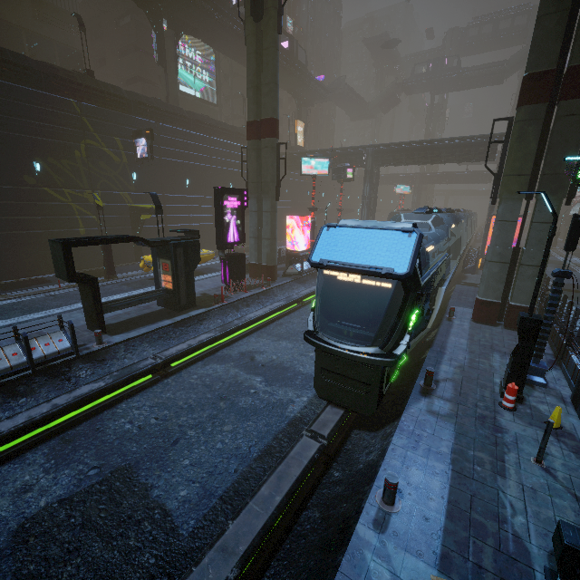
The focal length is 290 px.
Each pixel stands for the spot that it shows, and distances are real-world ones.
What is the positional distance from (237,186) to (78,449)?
32.3 meters

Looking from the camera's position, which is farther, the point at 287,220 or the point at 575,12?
the point at 287,220

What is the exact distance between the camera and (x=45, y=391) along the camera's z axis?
9.05 meters

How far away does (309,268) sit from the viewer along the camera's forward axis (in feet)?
77.6

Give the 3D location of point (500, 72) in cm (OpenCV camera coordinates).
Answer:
(3794, -3908, 5222)

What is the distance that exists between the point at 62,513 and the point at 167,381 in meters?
4.76

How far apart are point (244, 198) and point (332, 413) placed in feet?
44.2

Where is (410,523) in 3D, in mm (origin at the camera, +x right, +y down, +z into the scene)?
(2070, 3992, 4961)

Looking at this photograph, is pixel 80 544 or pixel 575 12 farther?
pixel 575 12

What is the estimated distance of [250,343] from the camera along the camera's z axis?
44.6ft

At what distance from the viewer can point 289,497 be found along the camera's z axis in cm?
574

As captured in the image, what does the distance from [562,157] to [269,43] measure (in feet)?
51.0

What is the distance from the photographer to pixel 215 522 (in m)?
5.93

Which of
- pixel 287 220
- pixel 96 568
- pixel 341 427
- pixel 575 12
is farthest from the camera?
pixel 287 220

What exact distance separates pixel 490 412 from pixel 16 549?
10795mm

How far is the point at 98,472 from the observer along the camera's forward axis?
696 cm

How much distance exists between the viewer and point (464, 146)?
29.3 meters

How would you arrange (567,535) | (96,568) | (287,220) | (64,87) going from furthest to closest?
(287,220), (64,87), (96,568), (567,535)

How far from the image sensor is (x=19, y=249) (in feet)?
63.7

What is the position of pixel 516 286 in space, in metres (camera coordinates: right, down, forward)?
(9.89, -0.14, 12.68)

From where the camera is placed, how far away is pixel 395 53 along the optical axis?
2749 inches

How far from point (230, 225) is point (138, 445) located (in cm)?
1217
